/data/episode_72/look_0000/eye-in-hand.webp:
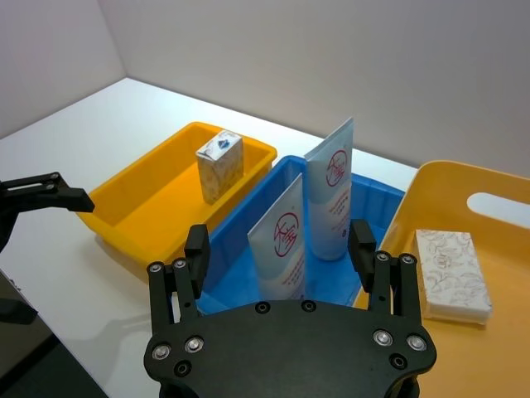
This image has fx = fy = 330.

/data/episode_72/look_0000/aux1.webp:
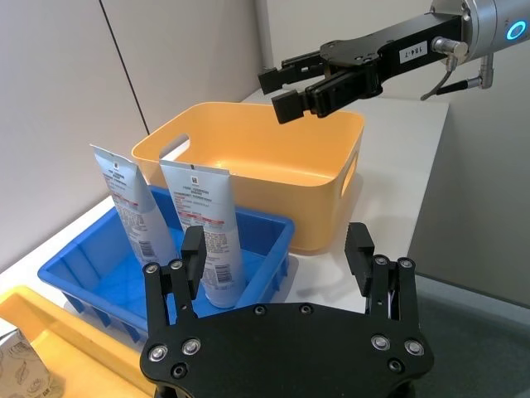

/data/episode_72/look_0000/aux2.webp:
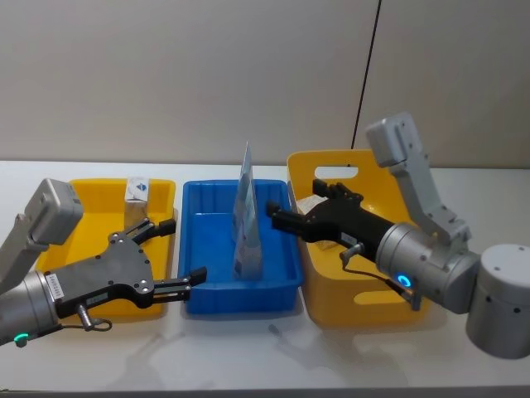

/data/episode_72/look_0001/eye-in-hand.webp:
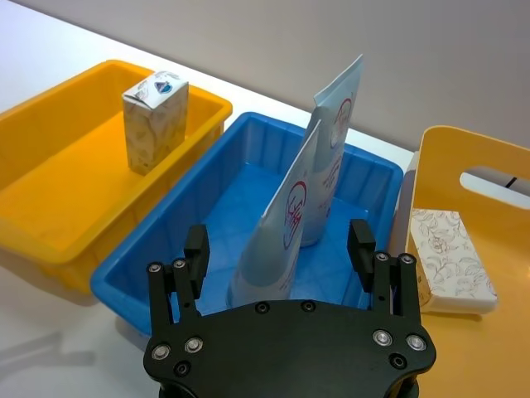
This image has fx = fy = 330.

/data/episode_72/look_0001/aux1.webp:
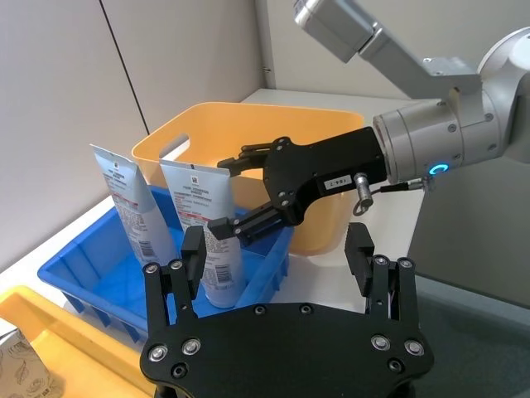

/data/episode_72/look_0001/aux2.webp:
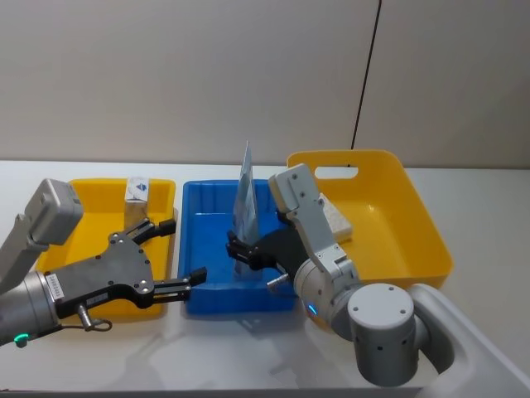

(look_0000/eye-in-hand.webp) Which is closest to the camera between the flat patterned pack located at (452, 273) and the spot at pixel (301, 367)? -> the spot at pixel (301, 367)
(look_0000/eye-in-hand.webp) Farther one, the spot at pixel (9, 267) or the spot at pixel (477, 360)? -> the spot at pixel (9, 267)
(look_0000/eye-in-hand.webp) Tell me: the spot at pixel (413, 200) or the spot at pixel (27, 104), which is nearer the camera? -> the spot at pixel (413, 200)
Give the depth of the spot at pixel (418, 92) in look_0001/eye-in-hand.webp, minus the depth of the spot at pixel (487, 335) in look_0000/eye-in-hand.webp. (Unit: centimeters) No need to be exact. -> 6 cm
